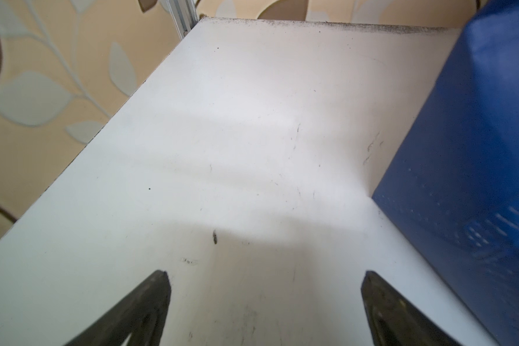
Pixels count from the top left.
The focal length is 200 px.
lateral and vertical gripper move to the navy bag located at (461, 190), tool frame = right by 8.5 cm, then up by 4.2 cm
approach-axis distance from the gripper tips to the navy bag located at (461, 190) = 1.0 cm
